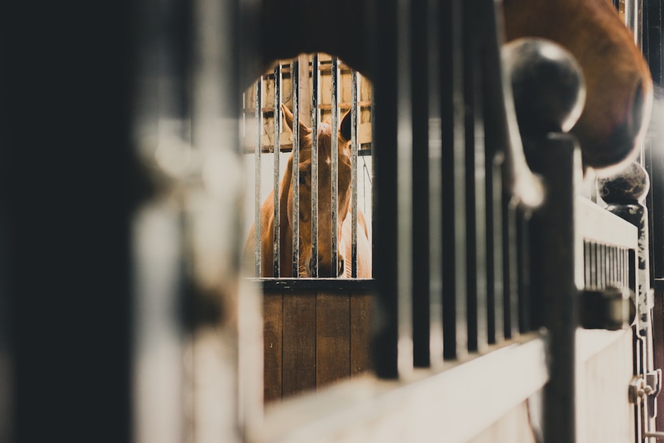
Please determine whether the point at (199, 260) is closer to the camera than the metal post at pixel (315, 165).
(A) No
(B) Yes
(B)
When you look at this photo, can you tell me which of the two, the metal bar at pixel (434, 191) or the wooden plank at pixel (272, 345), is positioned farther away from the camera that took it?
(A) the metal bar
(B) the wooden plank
(B)
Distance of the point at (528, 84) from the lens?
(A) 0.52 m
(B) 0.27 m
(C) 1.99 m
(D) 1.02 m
(C)
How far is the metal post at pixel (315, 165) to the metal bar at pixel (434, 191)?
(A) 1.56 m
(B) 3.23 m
(A)
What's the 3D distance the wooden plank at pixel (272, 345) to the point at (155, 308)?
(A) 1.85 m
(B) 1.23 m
(A)
